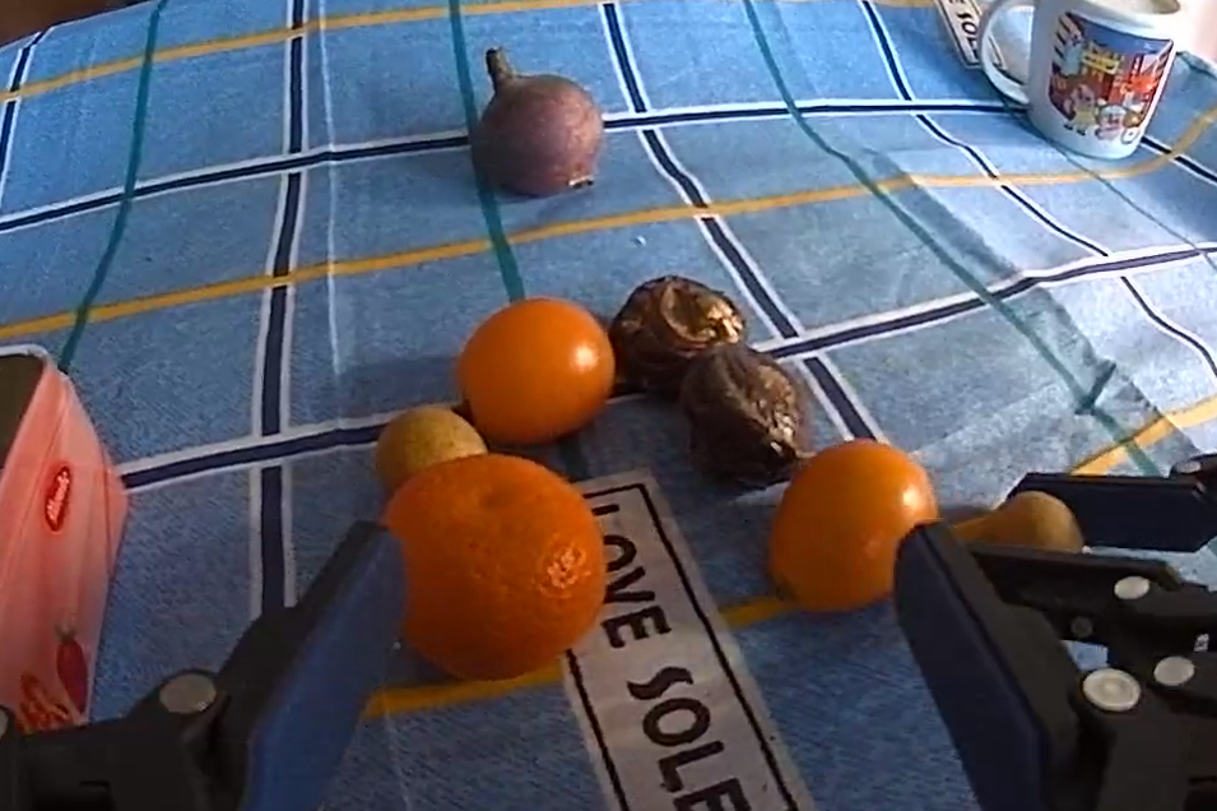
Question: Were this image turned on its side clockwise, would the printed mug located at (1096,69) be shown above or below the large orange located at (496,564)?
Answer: below

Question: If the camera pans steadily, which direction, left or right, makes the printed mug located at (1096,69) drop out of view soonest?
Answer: left

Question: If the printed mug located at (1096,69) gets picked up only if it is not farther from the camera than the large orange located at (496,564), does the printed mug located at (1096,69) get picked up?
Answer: no

